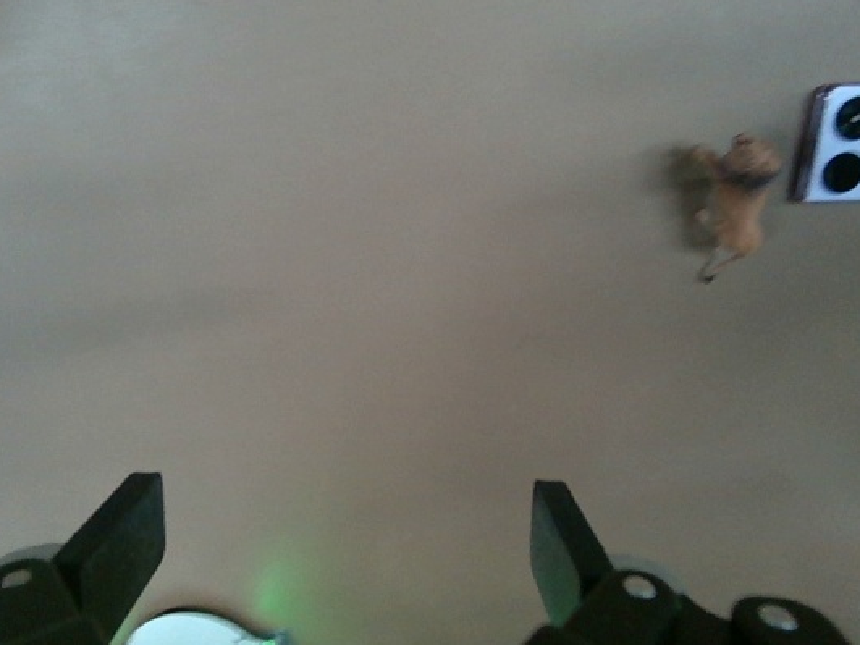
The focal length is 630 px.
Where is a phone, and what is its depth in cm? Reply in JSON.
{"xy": [847, 154], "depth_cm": 45.8}
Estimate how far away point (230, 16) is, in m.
0.442
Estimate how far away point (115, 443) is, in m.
0.577
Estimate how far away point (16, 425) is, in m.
0.572
